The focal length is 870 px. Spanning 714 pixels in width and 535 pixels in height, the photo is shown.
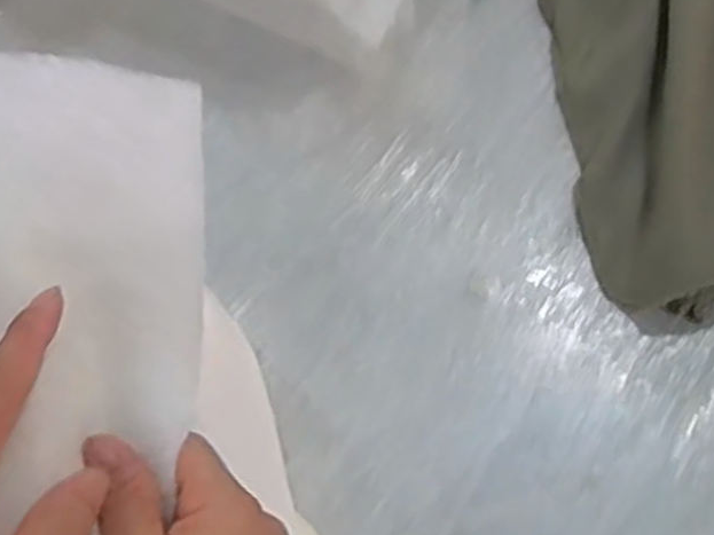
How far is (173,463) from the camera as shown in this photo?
0.41 metres

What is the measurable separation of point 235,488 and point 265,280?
1.401 feet

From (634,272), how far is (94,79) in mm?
519

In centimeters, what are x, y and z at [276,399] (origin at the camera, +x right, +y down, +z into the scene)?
(-6.9, 11.5, 79.0)

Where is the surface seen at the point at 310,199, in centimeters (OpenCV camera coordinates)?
(-4.5, -6.6, 85.2)

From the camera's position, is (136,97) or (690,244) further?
(690,244)

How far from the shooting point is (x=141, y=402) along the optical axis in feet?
1.37

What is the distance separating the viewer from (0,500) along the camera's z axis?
0.37m

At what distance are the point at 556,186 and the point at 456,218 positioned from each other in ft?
0.35

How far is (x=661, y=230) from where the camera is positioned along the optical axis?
0.79 meters

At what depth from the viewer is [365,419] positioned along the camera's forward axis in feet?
2.54

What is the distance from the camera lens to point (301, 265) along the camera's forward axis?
0.83 metres

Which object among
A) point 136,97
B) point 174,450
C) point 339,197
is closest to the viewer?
point 174,450

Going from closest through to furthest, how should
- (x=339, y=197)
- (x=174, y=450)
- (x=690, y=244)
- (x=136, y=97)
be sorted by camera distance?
(x=174, y=450) < (x=136, y=97) < (x=690, y=244) < (x=339, y=197)

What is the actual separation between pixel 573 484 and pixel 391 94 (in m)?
0.41

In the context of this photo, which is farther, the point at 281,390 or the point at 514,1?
the point at 514,1

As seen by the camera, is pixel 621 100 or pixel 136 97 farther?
pixel 621 100

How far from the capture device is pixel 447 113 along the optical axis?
0.88 meters

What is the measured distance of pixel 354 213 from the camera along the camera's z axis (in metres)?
0.84

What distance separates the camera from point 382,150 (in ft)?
2.84

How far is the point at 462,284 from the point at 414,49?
262mm

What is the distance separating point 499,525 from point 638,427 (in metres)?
0.15

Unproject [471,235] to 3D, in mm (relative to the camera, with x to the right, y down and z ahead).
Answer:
(110, -31, 830)
